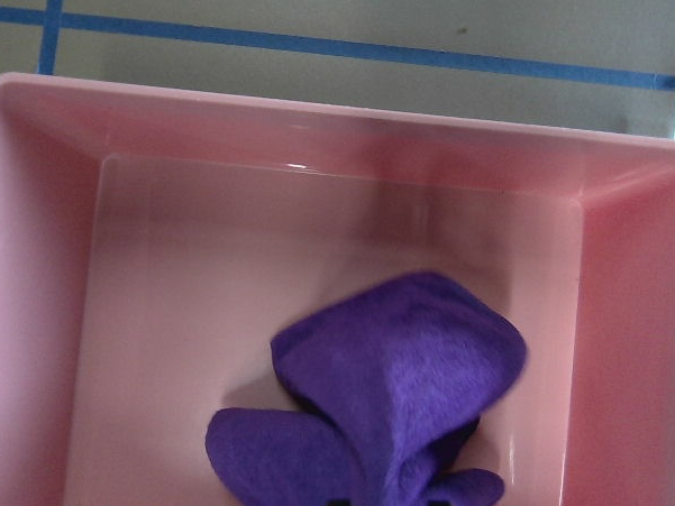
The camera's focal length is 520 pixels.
- Range to the crumpled purple cloth at (400,398)?
- 23.3 cm.
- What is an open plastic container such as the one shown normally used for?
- It is normally used for holding, storing or carrying items.
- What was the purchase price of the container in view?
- The purchase price of the container cannot be determined from the photo.
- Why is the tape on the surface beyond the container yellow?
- The tape on that surface is blue, not yellow.
- Can you tell how far the spot at (285,414) is from the camera?
- 28.3 cm.
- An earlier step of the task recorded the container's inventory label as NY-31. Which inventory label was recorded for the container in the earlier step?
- The inventory label recorded for the container was NY-31.
- Is distance camera to the pink bin at (51,319) smaller than 20 cm?
- No.
